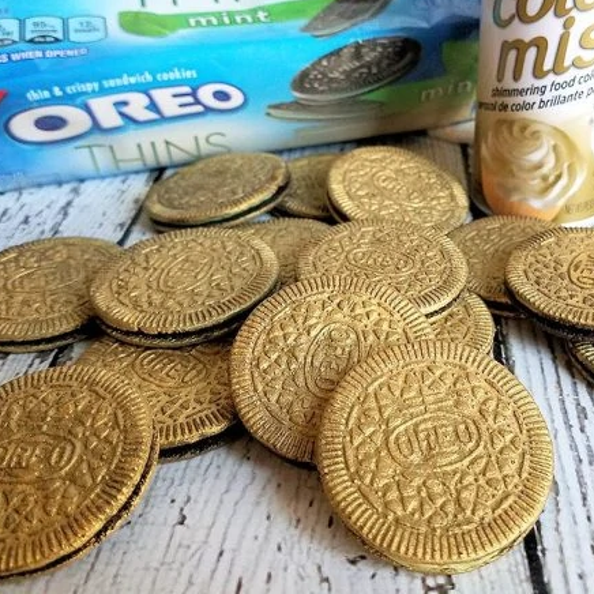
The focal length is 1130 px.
Next, the distance between the oreo cookie embossed logo at (30, 458) and the gold spray-painted oreo cookie at (433, 457). Report lengths in centimetres. Number only. Answer: 7.8
Looking at the picture, what's the actual width of the gold spray-painted oreo cookie at (433, 457) in centimetres? Number only. Answer: 4.5
Estimate how far from the lens the gold spray-painted oreo cookie at (433, 457) is. Report lengths in centimetres. Number only. Answer: 21.5
